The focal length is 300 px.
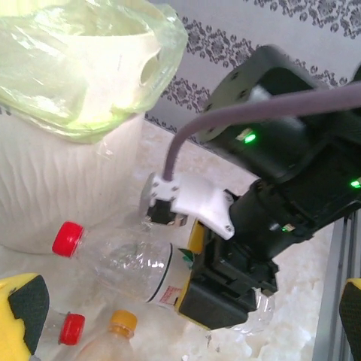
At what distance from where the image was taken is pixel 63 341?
30.3 centimetres

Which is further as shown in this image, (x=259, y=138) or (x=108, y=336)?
(x=108, y=336)

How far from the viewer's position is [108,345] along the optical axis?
1.058 ft

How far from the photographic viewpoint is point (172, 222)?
23.6 cm

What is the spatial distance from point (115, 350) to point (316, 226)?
0.831 ft

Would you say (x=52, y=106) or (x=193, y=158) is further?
(x=193, y=158)

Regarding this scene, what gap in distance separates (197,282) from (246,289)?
3.8 cm

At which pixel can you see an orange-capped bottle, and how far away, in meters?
[117,331], 0.321 meters

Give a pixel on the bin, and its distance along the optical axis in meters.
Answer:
(31, 187), 0.321 meters

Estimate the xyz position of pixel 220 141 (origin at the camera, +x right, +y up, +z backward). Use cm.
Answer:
(2.3, 2.2, -17.0)

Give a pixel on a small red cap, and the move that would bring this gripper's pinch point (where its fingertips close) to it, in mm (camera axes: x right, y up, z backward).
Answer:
[73, 328], offset (-116, -119, -215)

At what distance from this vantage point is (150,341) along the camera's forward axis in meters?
0.353

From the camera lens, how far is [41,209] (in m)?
0.347

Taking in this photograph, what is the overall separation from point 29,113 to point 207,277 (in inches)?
7.81

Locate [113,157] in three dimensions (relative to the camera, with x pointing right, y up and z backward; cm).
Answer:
(-7.8, 2.7, -34.8)

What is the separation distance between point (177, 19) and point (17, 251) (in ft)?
1.174

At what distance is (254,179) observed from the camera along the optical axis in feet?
2.124

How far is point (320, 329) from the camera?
40.5 cm

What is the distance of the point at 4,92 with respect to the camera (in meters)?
0.235
